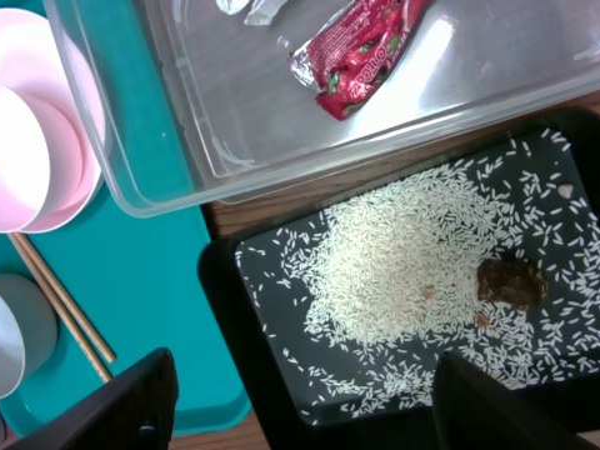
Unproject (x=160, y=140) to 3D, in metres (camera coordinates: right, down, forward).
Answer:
(-0.114, -0.069, 0.332)

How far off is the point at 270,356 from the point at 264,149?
168mm

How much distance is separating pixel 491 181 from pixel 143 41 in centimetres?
27.1

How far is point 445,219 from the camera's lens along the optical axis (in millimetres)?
276

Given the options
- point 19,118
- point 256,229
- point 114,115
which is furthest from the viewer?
point 19,118

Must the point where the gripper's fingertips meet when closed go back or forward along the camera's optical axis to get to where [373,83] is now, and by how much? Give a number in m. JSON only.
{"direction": "forward", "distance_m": 0.161}

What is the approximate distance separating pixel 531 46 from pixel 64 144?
1.131 ft

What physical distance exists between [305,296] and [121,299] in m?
0.177

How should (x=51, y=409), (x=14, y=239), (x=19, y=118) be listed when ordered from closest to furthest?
(x=19, y=118) < (x=14, y=239) < (x=51, y=409)

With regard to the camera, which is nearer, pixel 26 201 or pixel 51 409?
pixel 26 201

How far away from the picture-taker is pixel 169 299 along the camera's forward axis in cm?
35.7

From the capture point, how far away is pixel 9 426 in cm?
45.5

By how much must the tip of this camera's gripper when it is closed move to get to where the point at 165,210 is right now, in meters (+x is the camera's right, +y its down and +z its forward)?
(-0.075, -0.042, 0.129)

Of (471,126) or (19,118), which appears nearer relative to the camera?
(471,126)

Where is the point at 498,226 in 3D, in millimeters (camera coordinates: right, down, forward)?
(132, 1, 268)

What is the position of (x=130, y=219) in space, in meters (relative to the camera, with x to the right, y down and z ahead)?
(-0.148, -0.005, 0.354)

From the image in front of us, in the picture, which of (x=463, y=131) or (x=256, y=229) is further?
(x=256, y=229)

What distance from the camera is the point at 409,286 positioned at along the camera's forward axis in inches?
11.48

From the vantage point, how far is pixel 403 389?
308 millimetres

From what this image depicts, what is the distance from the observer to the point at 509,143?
257mm

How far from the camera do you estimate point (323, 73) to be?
254 millimetres

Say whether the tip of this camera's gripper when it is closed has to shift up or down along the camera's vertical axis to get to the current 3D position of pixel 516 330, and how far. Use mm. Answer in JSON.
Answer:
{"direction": "down", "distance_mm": 38}

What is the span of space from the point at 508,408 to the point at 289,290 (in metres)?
0.260

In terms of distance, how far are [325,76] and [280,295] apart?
0.168 metres

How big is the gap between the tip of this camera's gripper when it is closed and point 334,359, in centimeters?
23.8

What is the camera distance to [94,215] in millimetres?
365

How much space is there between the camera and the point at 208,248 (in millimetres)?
291
